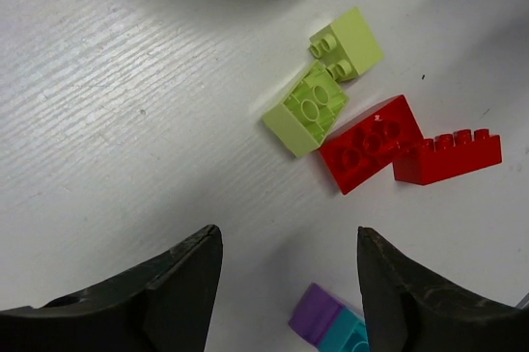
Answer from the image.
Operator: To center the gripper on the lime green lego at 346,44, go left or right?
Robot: right
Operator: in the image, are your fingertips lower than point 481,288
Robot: no
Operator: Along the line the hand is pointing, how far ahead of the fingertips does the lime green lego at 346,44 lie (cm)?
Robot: about 10.8 centimetres
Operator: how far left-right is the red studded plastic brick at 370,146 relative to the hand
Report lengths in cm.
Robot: 4.6 centimetres right
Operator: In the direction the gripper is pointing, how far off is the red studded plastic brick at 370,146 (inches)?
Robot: about 3.4 inches
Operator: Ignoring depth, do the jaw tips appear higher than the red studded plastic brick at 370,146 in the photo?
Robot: no
